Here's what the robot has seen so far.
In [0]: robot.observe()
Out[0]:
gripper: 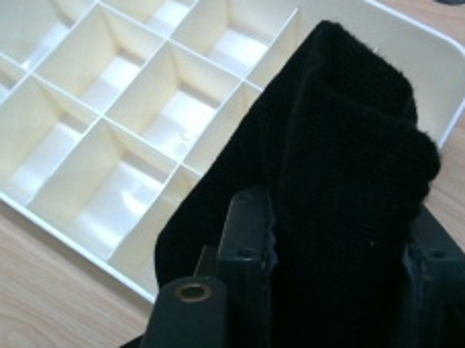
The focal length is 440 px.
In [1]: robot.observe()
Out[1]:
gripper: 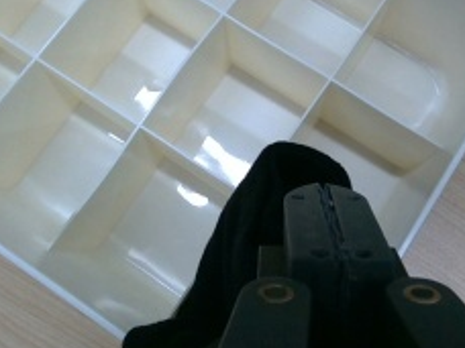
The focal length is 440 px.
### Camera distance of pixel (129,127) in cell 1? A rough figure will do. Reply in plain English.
Around 22 cm.

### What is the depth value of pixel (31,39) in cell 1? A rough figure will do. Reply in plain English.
That's 27 cm.

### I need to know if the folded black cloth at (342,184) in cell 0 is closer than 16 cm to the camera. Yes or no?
yes

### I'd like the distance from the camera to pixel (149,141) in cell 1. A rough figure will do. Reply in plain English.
Depth: 21 cm.

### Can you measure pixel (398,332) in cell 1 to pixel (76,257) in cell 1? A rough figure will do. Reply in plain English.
I get 18 cm.

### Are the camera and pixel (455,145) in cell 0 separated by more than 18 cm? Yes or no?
yes

